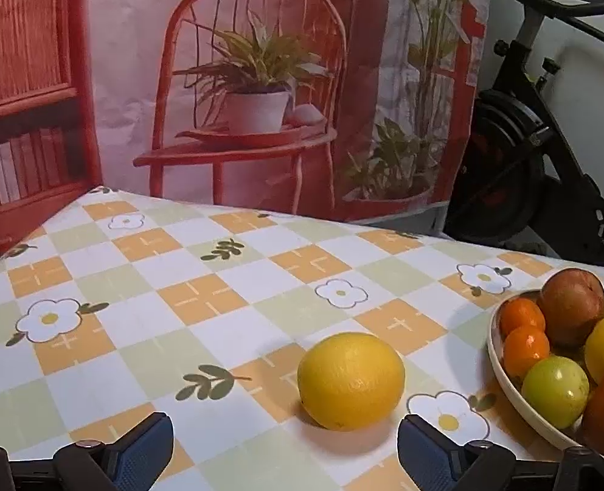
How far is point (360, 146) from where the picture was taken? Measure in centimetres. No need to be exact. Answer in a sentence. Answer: The scene depth at point (360, 146) is 106 centimetres.
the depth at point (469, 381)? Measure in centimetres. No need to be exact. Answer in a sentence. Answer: From the viewpoint of this photo, point (469, 381) is 29 centimetres away.
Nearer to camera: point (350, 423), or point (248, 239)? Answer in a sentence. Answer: In the depth comparison of point (350, 423) and point (248, 239), the closer one is point (350, 423).
